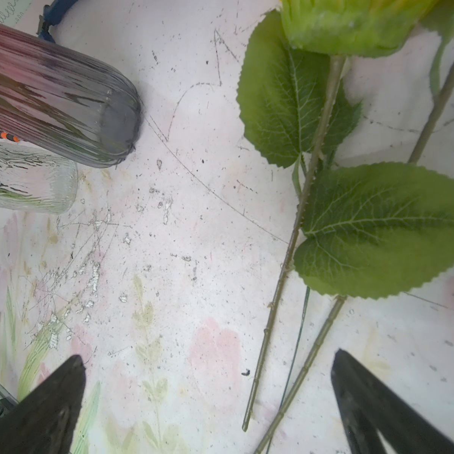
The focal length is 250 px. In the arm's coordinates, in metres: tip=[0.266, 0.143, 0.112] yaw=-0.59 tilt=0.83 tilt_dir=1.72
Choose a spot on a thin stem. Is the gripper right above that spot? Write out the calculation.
Thin stem: pixel (296, 230)
Spot straight below the gripper: (293, 315)
Error right in the picture ≈ 0.010 m
Error up in the picture ≈ 0.054 m
Picture right, in the arm's axes = (cos(yaw), sin(yaw)) = (cos(-0.59), sin(-0.59)) = (0.831, -0.556)
Picture up, in the arm's axes = (-sin(yaw), cos(yaw)) = (0.556, 0.831)
Move = error right × picture right + error up × picture up = 0.010 × (0.831, -0.556) + 0.054 × (0.556, 0.831) = (0.038, 0.039) m
Goal = tip + move = (0.266, 0.143) + (0.038, 0.039) = (0.304, 0.182) m
Distance to move = √(0.038² + 0.039²) = 0.054 m
Lined up (within 0.02 m)? 0.054 ≥ 0.02, so no
